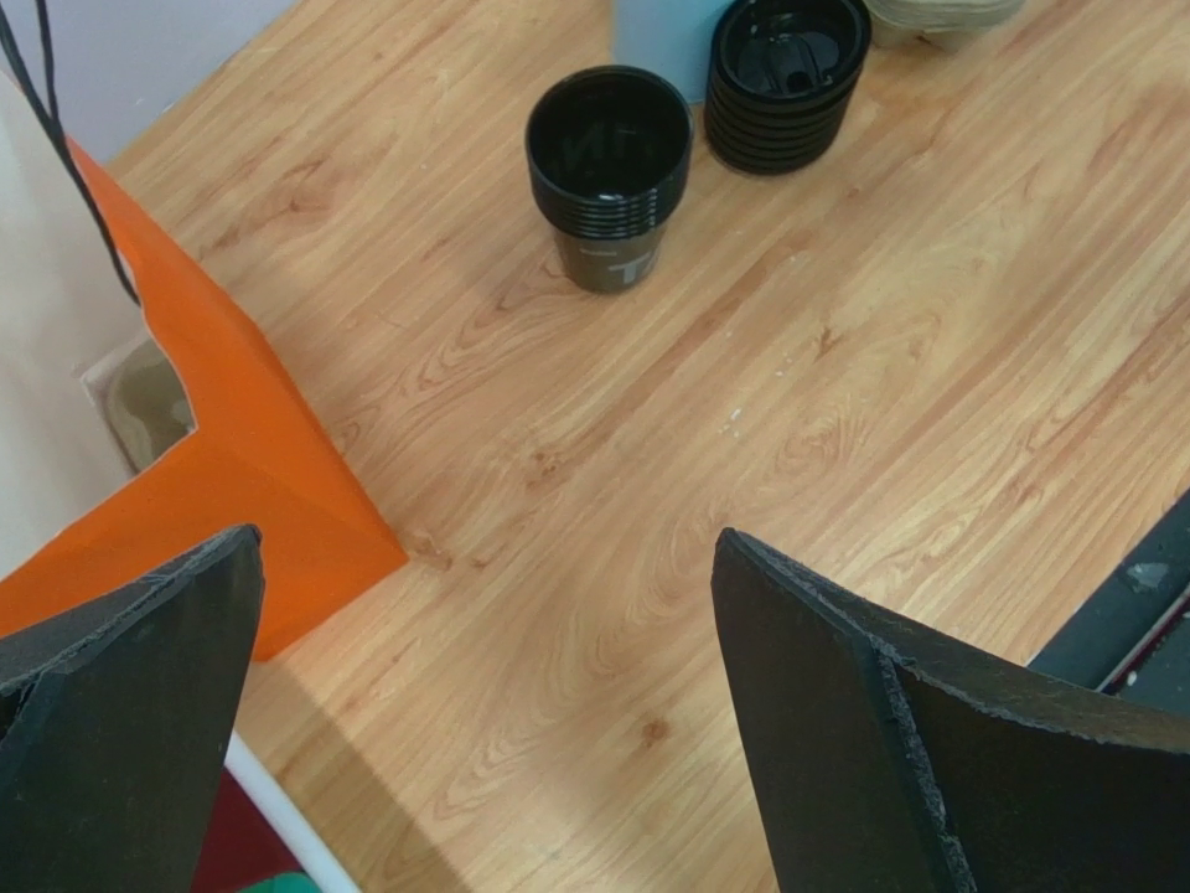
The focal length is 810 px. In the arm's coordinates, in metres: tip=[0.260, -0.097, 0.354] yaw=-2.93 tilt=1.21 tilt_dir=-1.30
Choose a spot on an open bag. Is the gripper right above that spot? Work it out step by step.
Open bag: at (58, 428)
Where the gripper would land: (589, 677)
Offset right in the image ≈ -0.284 m
Offset up in the image ≈ 0.126 m
Image right, in the arm's axes = (cos(yaw), sin(yaw)) = (cos(-2.93), sin(-2.93)) = (-0.978, -0.210)
Image up, in the arm's axes = (-sin(yaw), cos(yaw)) = (0.210, -0.978)
Move = offset right · image right + offset up · image up = -0.284 · (-0.978, -0.210) + 0.126 · (0.210, -0.978) = (0.304, -0.064) m
Goal = tip + move = (0.260, -0.097) + (0.304, -0.064) = (0.564, -0.161) m
Distance to move = √(0.304² + (-0.064)²) = 0.311 m
Lined up (within 0.02 m)? 0.311 ≥ 0.02, so no
